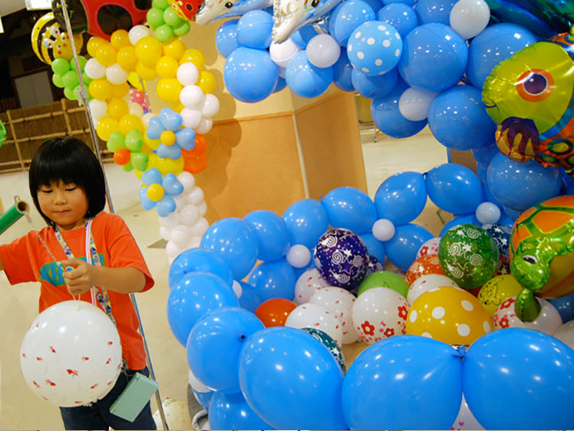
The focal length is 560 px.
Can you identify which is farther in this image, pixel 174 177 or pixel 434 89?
pixel 174 177

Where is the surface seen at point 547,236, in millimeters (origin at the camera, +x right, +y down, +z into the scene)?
(827, 67, 1775)

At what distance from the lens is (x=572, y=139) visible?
68.1 inches

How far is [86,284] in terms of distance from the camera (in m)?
1.14

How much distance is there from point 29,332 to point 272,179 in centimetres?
273

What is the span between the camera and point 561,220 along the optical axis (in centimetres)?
178

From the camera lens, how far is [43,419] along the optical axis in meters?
1.95

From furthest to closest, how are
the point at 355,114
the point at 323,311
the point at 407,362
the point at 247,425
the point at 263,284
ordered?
the point at 355,114
the point at 263,284
the point at 323,311
the point at 247,425
the point at 407,362

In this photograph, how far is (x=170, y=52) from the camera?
10.8 feet

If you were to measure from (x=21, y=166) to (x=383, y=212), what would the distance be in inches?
82.2

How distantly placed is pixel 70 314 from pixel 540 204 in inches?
59.3

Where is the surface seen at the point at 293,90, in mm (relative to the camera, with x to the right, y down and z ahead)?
(27, -551, 2455)

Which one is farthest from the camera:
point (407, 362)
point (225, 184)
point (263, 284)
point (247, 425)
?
point (225, 184)

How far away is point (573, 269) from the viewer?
1.75 m

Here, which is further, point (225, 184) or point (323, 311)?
point (225, 184)

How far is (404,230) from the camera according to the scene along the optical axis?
315 cm

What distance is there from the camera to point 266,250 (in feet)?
9.45

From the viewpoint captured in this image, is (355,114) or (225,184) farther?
(355,114)

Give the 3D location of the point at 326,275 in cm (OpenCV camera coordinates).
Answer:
(20, 30, 282)

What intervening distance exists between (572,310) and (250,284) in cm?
159

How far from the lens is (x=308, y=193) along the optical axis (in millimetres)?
3791

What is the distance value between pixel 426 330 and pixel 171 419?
117 cm

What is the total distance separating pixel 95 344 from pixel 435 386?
78 cm
